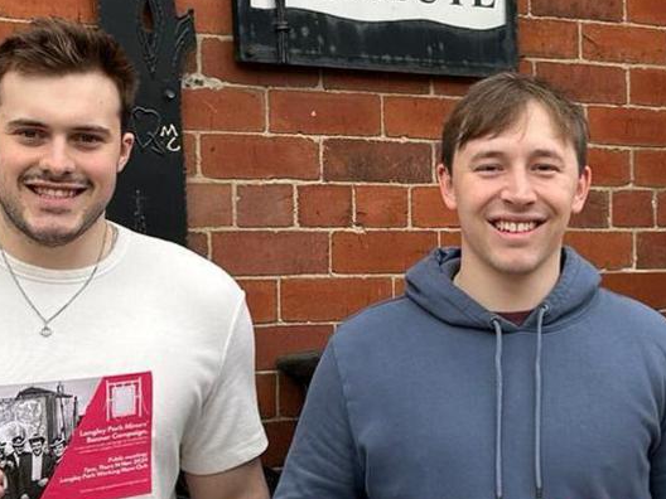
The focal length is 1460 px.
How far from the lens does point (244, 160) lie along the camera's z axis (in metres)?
3.35

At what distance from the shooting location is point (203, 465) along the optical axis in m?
2.55

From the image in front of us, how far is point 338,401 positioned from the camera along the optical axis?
227 cm

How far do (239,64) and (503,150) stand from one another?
1262 millimetres

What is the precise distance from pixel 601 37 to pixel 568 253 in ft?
5.43

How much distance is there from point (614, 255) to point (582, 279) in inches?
62.6

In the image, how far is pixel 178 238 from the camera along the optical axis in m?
3.20

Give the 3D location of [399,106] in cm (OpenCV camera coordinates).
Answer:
(16, -35, 358)

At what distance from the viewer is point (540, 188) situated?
87.3 inches

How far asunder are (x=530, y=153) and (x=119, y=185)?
1178 millimetres

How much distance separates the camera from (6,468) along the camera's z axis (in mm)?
2139

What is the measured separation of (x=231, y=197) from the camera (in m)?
3.33

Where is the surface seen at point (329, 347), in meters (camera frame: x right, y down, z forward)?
(0.00, 0.16, 2.35)

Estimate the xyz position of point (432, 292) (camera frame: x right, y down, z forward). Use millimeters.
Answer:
(156, 69, 2292)

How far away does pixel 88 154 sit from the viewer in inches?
93.8

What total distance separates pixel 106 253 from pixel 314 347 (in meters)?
1.00

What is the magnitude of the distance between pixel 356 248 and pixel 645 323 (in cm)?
126

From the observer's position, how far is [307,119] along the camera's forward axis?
11.3 feet
